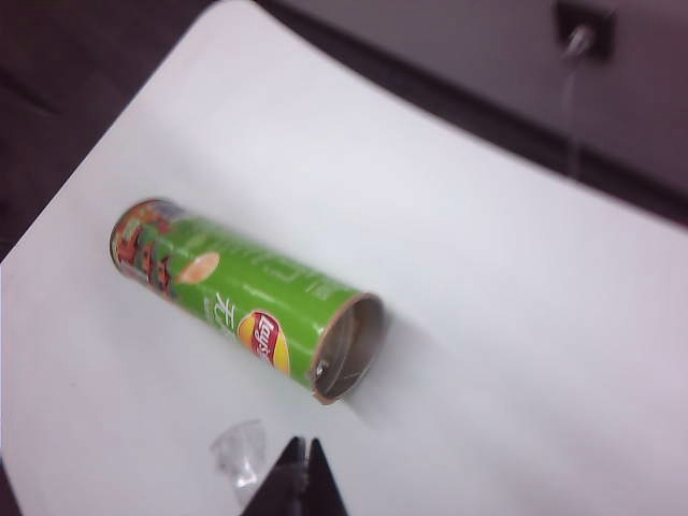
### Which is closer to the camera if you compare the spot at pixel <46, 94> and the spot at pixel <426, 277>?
The spot at pixel <426, 277>

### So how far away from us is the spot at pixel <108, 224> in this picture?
48.2 centimetres

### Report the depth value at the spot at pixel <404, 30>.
105.9 centimetres

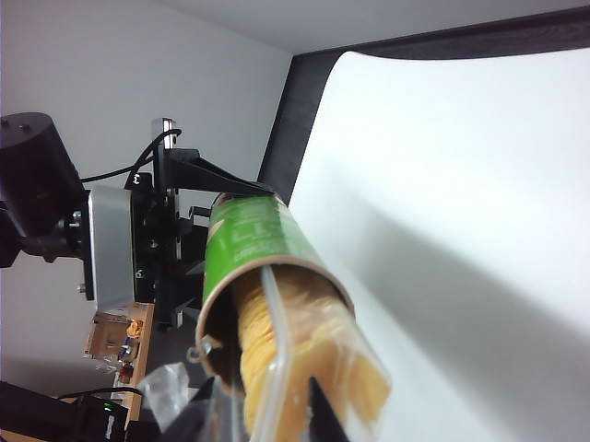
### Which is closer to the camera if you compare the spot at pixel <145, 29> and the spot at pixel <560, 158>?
The spot at pixel <560, 158>

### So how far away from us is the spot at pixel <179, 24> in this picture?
219.4 centimetres

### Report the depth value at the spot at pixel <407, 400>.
28.7 centimetres

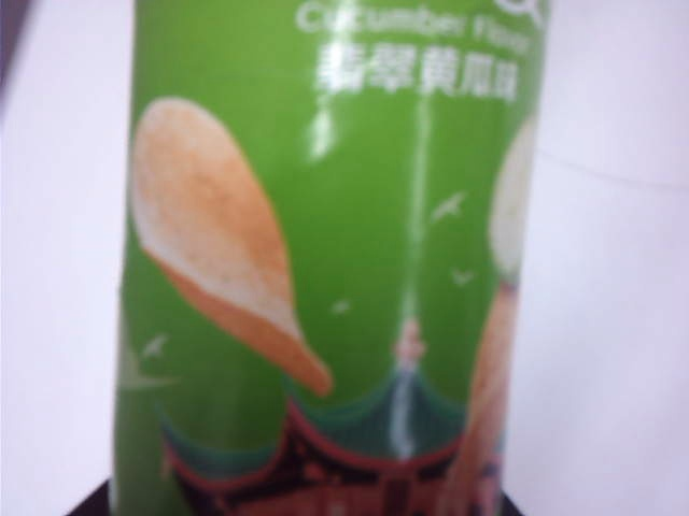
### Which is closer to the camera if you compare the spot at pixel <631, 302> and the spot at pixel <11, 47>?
The spot at pixel <631, 302>

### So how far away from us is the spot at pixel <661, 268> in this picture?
15.2 centimetres

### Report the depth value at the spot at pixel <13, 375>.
18.4 centimetres

